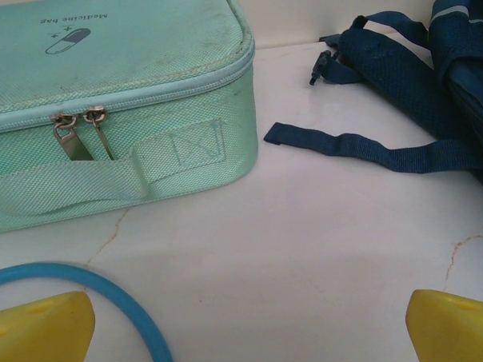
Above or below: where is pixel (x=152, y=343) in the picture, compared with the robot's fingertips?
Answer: below
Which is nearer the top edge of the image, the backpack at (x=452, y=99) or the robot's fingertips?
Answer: the backpack at (x=452, y=99)
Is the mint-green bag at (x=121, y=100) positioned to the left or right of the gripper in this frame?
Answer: left
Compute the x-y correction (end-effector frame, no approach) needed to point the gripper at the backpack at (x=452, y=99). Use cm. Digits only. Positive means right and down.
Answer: (+15.4, -2.9)
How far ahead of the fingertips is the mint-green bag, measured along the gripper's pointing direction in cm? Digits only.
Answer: 9.9
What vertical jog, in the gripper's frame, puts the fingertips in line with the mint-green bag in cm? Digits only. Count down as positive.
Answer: -4.1
